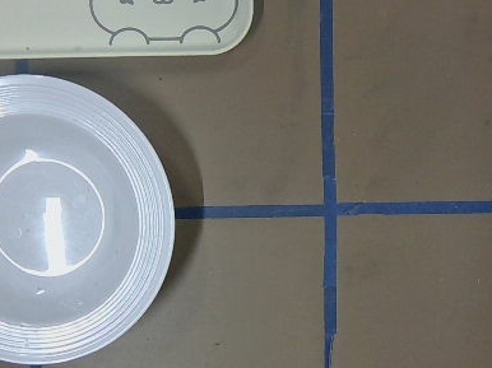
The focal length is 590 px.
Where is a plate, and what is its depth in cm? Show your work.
Location: (29, 200)
Endpoints: (31, 75), (31, 363)
Size in pixels = 363 - 75 = 288 px
True size ≈ 22.2 cm
Distance = focal length × true size / size in pixels = 590 × 22.2 / 288 = 45.5 cm
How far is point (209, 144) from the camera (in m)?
0.47
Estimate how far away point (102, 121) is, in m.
0.44
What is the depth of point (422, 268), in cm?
47.4
